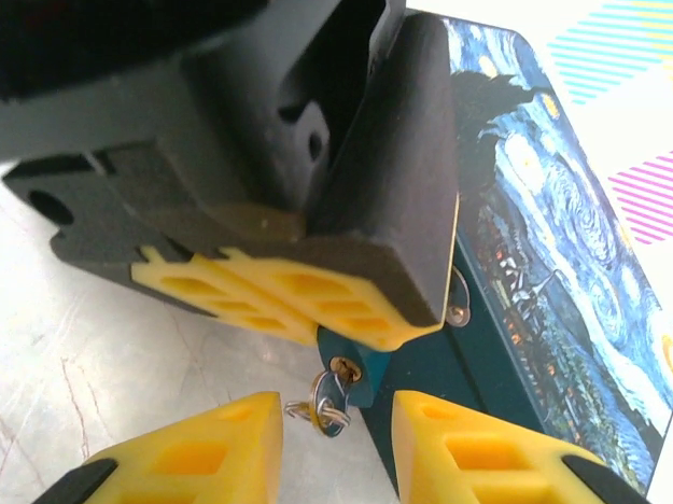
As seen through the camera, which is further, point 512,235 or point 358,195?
point 512,235

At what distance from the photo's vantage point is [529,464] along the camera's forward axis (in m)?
0.063

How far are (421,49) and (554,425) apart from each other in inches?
4.00

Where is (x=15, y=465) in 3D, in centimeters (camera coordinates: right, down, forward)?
(-7.8, 5.2, 10.1)

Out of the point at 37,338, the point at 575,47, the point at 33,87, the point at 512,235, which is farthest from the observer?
the point at 575,47

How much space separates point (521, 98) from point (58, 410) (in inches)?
7.57

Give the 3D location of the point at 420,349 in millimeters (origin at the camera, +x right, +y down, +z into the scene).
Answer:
(27, 31, 136)

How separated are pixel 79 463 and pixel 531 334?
12.8cm

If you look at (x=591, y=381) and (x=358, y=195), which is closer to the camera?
(x=358, y=195)

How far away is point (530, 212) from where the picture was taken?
14.5 cm

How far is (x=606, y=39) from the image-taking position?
46.0cm

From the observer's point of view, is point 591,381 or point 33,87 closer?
point 33,87

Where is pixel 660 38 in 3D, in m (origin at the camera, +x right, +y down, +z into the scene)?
(0.328, -0.216, 0.431)

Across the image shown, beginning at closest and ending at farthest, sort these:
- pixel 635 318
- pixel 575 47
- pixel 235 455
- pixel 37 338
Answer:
pixel 235 455 → pixel 37 338 → pixel 635 318 → pixel 575 47

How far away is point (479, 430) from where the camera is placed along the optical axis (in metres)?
0.072

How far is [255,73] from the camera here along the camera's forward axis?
3.3cm

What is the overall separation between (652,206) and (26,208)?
1.817 ft

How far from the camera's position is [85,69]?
32 millimetres

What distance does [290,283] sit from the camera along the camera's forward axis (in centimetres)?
6.0

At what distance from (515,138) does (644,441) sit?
113 millimetres

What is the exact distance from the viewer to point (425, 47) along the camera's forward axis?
69mm

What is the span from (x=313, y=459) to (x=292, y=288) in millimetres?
112

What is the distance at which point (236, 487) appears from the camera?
0.190ft
